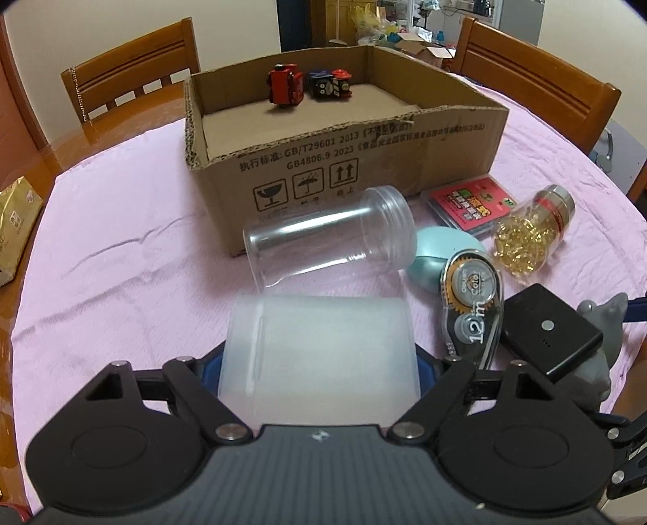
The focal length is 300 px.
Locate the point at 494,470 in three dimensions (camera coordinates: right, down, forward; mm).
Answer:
(34, 38, 41)

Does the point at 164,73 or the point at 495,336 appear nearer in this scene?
the point at 495,336

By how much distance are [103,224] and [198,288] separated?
144mm

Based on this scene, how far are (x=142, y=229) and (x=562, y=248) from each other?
1.185ft

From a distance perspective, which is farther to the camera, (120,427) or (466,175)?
(466,175)

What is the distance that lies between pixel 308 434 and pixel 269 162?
136 mm

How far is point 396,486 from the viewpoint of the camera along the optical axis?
42mm

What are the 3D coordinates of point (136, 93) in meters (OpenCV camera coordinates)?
(-0.505, -0.489, 0.602)

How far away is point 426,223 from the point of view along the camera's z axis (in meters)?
0.21

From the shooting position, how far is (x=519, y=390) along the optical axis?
0.08 metres

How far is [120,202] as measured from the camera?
0.25 meters

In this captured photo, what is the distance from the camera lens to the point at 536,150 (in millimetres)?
282

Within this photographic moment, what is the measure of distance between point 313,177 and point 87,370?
0.20 metres

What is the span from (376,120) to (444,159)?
0.08 metres

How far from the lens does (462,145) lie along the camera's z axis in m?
0.20

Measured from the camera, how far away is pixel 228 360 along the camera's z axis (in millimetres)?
114

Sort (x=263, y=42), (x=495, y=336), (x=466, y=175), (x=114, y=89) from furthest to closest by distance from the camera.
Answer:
(x=263, y=42) → (x=114, y=89) → (x=466, y=175) → (x=495, y=336)

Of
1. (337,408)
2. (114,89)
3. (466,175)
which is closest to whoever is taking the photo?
(337,408)

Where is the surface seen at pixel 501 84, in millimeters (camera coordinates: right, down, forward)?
(381, -394, 454)

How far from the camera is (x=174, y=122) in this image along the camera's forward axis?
0.34 meters

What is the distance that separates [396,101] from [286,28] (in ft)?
12.62

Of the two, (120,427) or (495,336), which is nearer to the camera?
(120,427)

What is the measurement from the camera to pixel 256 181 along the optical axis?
6.25 inches
